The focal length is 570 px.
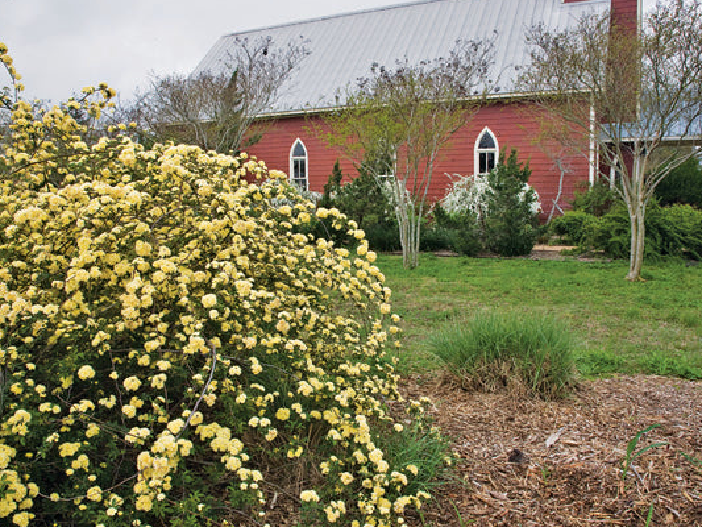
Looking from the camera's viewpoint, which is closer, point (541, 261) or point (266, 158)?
point (541, 261)

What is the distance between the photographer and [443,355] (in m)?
4.02

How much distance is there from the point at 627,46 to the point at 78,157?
7.82 m

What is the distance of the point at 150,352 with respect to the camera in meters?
2.40

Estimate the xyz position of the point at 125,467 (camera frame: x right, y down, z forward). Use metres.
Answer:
(-0.95, 0.86, 2.40)

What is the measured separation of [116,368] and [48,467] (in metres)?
0.47

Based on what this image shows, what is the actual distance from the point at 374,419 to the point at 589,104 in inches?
311

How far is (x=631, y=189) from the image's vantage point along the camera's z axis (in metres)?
9.11

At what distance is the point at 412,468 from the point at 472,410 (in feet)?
3.97

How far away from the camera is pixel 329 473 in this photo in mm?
2439

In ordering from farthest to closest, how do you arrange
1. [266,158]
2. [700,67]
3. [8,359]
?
1. [266,158]
2. [700,67]
3. [8,359]

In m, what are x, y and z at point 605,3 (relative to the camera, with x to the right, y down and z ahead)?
(8.37, -8.56, 18.63)

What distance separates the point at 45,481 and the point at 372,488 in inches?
54.2

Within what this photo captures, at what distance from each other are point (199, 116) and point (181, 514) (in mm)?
14007

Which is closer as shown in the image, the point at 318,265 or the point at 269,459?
the point at 269,459

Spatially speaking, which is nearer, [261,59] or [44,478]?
[44,478]

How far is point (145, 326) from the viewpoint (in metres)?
2.63

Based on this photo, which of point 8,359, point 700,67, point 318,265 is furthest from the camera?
point 700,67

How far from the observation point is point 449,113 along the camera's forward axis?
10472 mm

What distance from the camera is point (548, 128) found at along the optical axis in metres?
11.1

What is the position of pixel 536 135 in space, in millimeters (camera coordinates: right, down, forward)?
(5443, -3765, 16621)

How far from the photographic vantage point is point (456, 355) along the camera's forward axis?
12.9 feet

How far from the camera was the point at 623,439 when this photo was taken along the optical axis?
308cm
